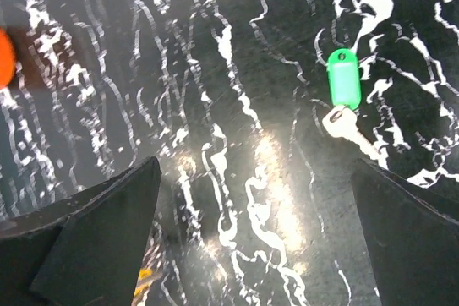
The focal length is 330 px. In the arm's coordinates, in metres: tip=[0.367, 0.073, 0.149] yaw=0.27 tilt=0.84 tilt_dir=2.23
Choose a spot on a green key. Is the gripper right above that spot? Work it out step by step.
Green key: pixel (342, 79)
Where the gripper would land: (320, 126)
Gap right in the picture ≈ 0.018 m
Gap up in the picture ≈ 0.039 m
Picture right, in the arm's axes = (cos(yaw), sin(yaw)) = (cos(0.27), sin(0.27)) = (0.964, 0.267)
Picture up, in the arm's axes = (-sin(yaw), cos(yaw)) = (-0.267, 0.964)
Move = gap right × picture right + gap up × picture up = 0.018 × (0.964, 0.267) + 0.039 × (-0.267, 0.964) = (0.007, 0.042) m
Target = tip + move = (0.367, 0.073) + (0.007, 0.042) = (0.374, 0.115) m
Distance to move = √(0.007² + 0.042²) = 0.043 m
Lined up (within 0.02 m)? 0.043 ≥ 0.02, so no
